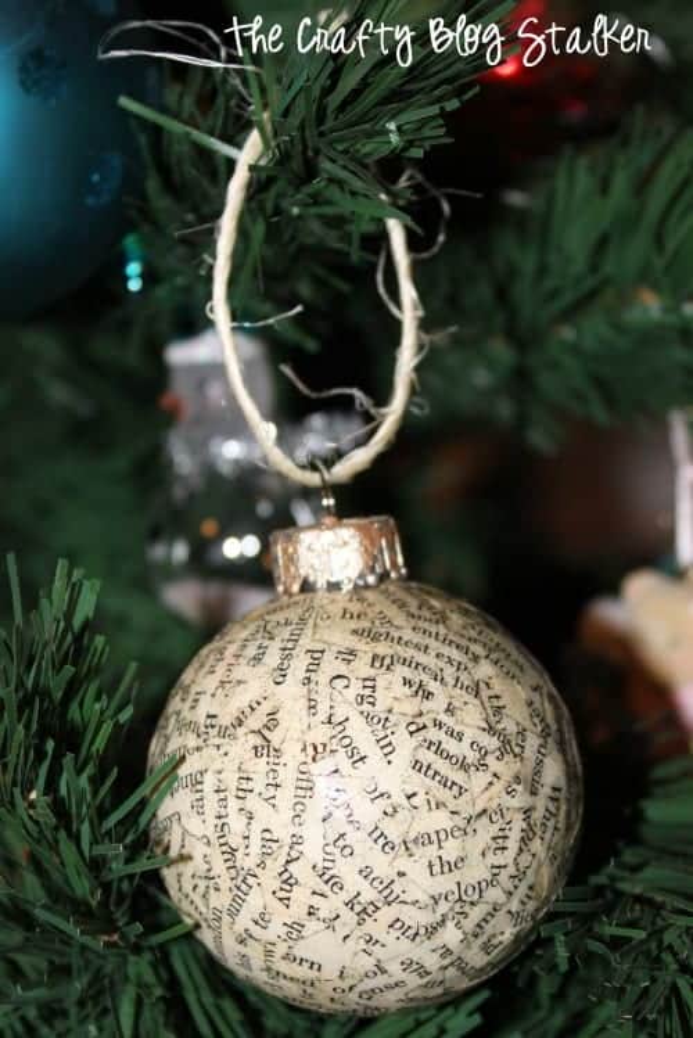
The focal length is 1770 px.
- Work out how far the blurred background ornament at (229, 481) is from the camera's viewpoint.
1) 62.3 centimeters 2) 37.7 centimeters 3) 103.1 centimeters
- 2
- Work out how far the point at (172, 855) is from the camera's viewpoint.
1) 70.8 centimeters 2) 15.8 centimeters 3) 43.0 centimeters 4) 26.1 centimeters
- 4
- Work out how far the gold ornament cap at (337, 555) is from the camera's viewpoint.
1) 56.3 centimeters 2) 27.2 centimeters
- 2
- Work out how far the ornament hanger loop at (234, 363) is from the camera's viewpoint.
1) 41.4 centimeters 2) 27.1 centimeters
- 2
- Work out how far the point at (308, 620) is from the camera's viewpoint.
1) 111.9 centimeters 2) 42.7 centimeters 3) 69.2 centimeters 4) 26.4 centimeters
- 4
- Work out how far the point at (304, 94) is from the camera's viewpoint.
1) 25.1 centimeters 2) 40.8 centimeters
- 1
